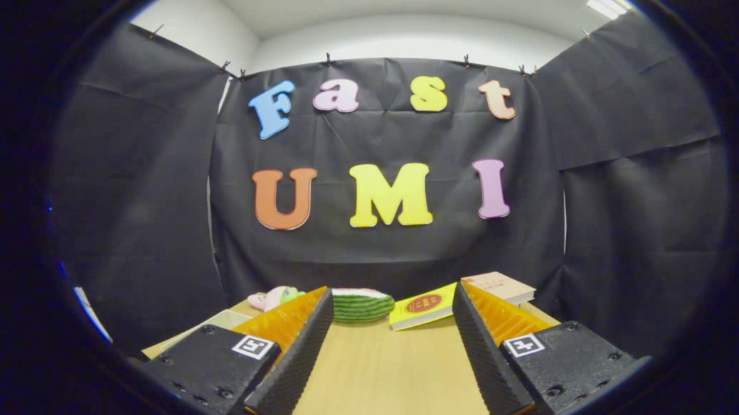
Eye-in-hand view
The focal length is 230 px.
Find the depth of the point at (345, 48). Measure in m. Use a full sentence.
In this image, the depth of the point at (345, 48) is roughly 0.990 m.
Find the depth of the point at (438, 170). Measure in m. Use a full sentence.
The camera is separated from the point at (438, 170) by 0.967 m.
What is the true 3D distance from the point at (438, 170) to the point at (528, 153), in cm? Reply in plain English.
Straight-line distance, the point at (438, 170) to the point at (528, 153): 48.4 cm.
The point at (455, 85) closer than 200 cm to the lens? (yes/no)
yes
